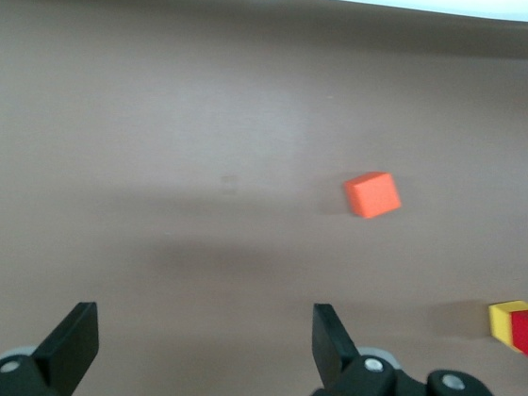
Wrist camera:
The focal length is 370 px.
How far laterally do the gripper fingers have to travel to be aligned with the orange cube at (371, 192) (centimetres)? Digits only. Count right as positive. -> 20.2
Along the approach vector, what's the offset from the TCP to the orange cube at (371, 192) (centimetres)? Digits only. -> 32.9
